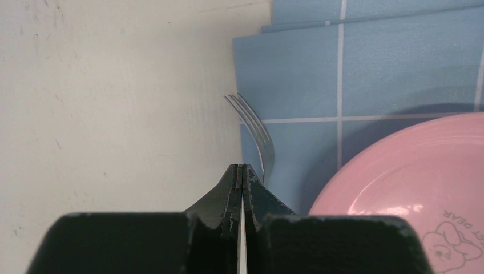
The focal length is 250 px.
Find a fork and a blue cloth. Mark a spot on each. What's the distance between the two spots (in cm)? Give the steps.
Fork: pixel (253, 122), depth ≈ 18.8 cm
Blue cloth: pixel (412, 55), depth ≈ 15.6 cm
Difference across the image ≈ 10.8 cm
Depth difference = 18.8 − 15.6 = 3.2 cm
Straight-line distance = √(difference across the image² + depth difference²) = √(10.8² + 3.2²) = 11.3 cm
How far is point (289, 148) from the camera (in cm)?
18.5
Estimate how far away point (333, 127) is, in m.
0.17
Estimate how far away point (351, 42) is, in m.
0.16
